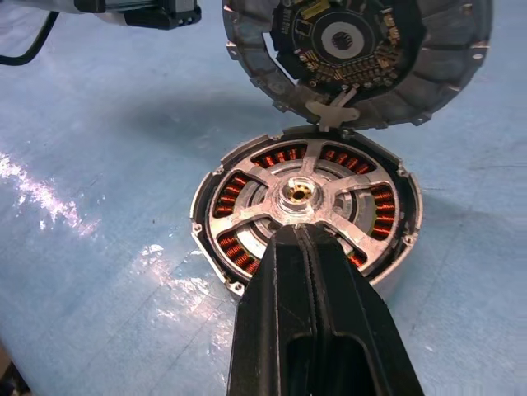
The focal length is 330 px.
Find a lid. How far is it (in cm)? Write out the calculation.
Position in the image: (357, 63)
Edge pixels: (242, 65), (480, 65)
Span in the image = 480 − 242 = 238 px
Actual span ≈ 9.0 cm
Distance from the camera = focal length × actual span / span in the image = 330 × 9.0 / 238 = 12.5 cm
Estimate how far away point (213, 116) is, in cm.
24.7
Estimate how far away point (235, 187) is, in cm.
15.3
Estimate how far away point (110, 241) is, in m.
0.186
